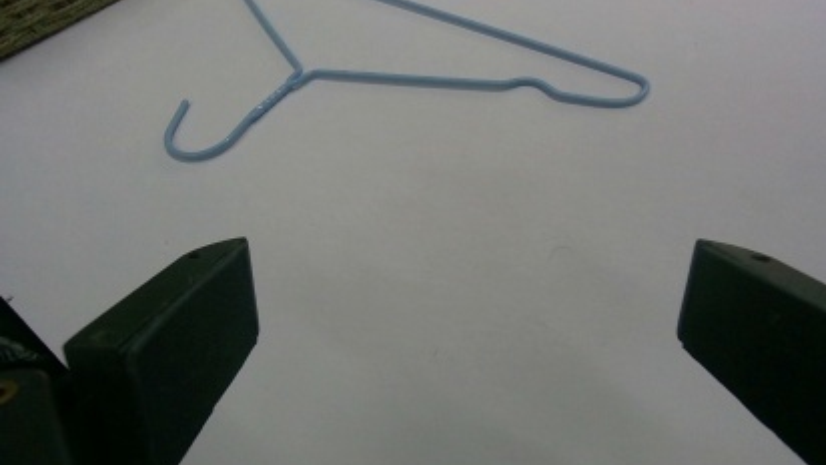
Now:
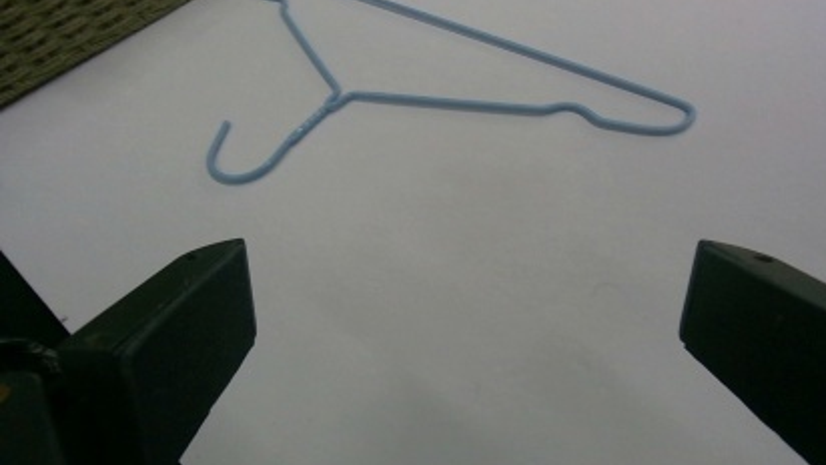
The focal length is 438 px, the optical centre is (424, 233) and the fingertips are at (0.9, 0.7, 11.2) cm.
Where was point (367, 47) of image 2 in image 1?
[330, 27]
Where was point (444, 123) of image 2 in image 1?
[406, 99]
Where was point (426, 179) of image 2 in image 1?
[388, 153]
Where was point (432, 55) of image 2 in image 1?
[394, 34]
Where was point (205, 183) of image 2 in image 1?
[162, 161]
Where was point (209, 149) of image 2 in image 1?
[167, 128]
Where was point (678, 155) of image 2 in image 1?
[636, 127]
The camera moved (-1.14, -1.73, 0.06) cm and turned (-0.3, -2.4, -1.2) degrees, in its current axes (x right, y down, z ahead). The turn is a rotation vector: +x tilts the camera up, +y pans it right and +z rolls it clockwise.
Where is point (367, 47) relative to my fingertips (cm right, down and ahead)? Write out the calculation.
Same point in image 1: (330, 27)
Lens distortion: small
With the camera's turn undone = (330, 27) rotated by (0.3, 2.4, 1.2) degrees = (353, 24)
Disparity in y = 24 - 47 = -23 px
Pixels from centre = 24 - 233 = -209 px
Depth = (focal length · move down - pixels from centre · move ahead) / disparity = (438 · (-1.73) - (-209) · 0.06) / (-23) = (-757.74 - (-12.54)) / (-23) = -745.2 / (-23) = 32.4 cm
Right of the camera = (x - centre x) · depth / focal length = (367 - 424) · 32.4 / 438 = -4.2 cm
Down from the camera = (y - centre y) · depth / focal length = (47 - 233) · 32.4 / 438 = -13.8 cm
Offset = (right, down, depth) - fingertips = (-4.2, -13.8, 32.4) - (0.9, 0.7, 11.2) = (-5.1, -14.5, 21.2) cm
Between the fingers? no
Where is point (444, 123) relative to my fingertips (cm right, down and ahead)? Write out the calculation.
Same point in image 1: (406, 99)
Lens distortion: small
With the camera's turn undone = (406, 99) rotated by (0.3, 2.4, 1.2) degrees = (427, 96)
Disparity in y = 96 - 123 = -27 px
Pixels from centre = 96 - 233 = -137 px
Depth = (focal length · move down - pixels from centre · move ahead) / disparity = (438 · (-1.73) - (-137) · 0.06) / (-27) = (-757.74 - (-8.22)) / (-27) = -749.52 / (-27) = 27.8 cm
Right of the camera = (x - centre x) · depth / focal length = (444 - 424) · 27.8 / 438 = 1.3 cm
Down from the camera = (y - centre y) · depth / focal length = (123 - 233) · 27.8 / 438 = -7.0 cm
Offset = (right, down, depth) - fingertips = (1.3, -7.0, 27.8) - (0.9, 0.7, 11.2) = (0.4, -7.7, 16.6) cm
Between the fingers? no
